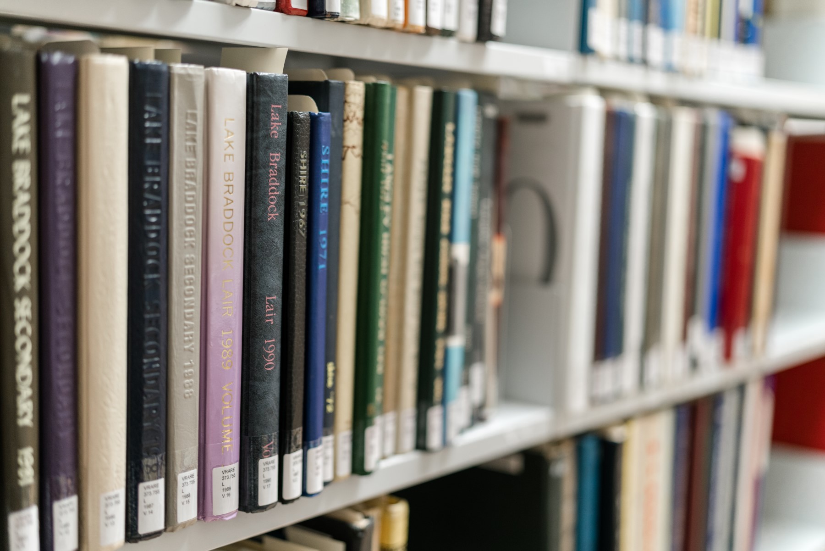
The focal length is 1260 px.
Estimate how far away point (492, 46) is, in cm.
109.1
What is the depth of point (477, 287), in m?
1.128
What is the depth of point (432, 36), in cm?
103.3
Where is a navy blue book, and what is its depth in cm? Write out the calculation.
Position in the image: (336, 143)
Endpoints: (326, 80), (332, 476)
Size in pixels = sqrt((332 - 326)**2 + (476 - 80)**2) = 396 px
Actual size ~ 29.9 cm
Distance = focal length * actual size / size in pixels = 1260 * 29.9 / 396 = 95.1 cm
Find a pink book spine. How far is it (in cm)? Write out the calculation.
Position in the image: (221, 296)
Endpoints: (218, 517), (228, 71)
Size in pixels = sqrt((228 - 218)**2 + (517 - 71)**2) = 446 px
Actual size ~ 31.1 cm
Distance = focal length * actual size / size in pixels = 1260 * 31.1 / 446 = 87.9 cm
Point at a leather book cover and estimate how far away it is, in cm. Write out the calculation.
Position in the image: (146, 299)
Endpoints: (140, 540), (149, 61)
Size in pixels = sqrt((149 - 140)**2 + (540 - 61)**2) = 479 px
Actual size ~ 31.9 cm
Distance = focal length * actual size / size in pixels = 1260 * 31.9 / 479 = 83.9 cm
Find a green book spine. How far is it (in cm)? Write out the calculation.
Position in the image: (372, 273)
Endpoints: (365, 472), (382, 82)
Size in pixels = sqrt((382 - 365)**2 + (472 - 82)**2) = 390 px
Actual size ~ 30.9 cm
Distance = focal length * actual size / size in pixels = 1260 * 30.9 / 390 = 99.8 cm
